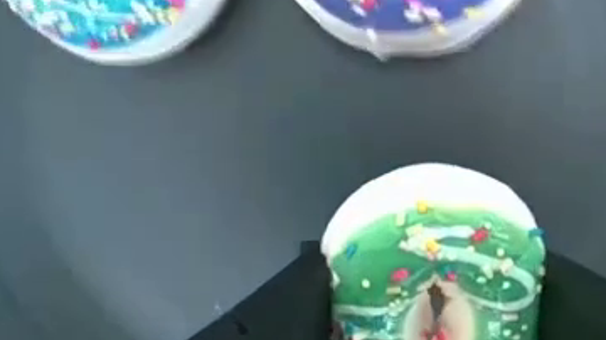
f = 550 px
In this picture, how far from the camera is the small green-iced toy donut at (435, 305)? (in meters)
That's 0.087 m.

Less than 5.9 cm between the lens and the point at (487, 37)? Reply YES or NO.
NO

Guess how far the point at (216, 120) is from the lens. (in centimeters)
I'd say 11.9 cm.

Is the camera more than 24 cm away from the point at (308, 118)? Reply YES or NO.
NO

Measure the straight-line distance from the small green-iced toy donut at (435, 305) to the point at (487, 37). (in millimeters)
It's about 52 mm.

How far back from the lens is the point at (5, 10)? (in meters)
It's 0.123 m away.

